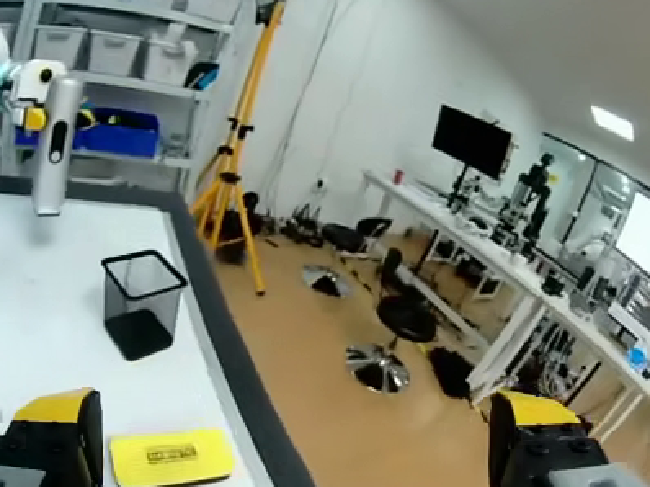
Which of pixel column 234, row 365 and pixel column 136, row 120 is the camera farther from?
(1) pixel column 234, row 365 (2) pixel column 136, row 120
2
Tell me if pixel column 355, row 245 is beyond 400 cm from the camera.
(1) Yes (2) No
2
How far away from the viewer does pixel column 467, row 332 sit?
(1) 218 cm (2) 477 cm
1
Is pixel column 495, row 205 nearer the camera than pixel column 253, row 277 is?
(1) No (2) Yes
1
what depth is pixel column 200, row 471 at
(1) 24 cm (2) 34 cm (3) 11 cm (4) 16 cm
1
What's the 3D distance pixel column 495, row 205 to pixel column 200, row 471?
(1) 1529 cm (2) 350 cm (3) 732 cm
2
